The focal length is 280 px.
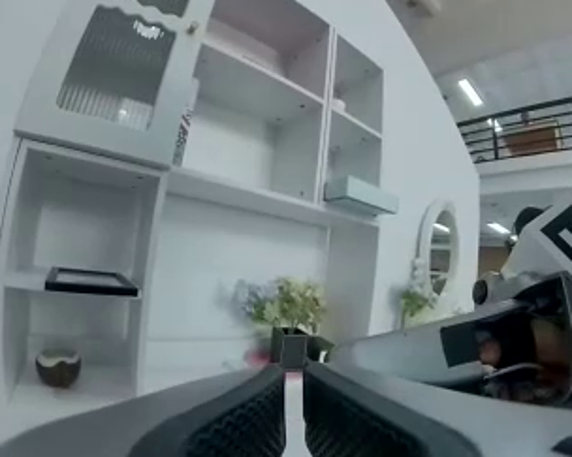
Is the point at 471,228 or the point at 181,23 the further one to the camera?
the point at 471,228

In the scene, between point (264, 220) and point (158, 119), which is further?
point (264, 220)

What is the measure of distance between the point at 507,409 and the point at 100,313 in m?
0.831

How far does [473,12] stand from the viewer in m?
3.822

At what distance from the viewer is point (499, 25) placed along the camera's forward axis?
354.8 cm

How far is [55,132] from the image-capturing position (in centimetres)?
40.9

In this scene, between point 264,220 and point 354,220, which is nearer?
point 354,220

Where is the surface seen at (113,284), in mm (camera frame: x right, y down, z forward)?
(-310, 101, 461)

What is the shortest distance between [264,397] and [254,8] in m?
1.049

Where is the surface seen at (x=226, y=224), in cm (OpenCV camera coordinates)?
(-18.9, -1.2, 89.4)

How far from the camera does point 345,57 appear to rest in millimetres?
955

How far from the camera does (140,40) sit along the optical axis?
0.495 m

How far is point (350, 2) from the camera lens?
4.362 ft

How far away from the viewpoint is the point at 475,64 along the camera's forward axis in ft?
12.993

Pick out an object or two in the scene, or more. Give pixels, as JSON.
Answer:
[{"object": "shelf", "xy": [15, 283]}]

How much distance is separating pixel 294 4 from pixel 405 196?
1100mm

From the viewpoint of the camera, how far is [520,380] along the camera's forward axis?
0.343ft

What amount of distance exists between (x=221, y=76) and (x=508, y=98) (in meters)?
6.179
